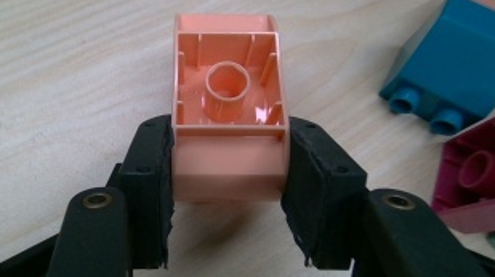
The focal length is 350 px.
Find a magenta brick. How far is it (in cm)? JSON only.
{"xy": [484, 199], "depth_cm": 10.5}
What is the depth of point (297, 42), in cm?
14.9
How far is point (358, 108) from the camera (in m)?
0.137
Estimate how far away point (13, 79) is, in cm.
14.1
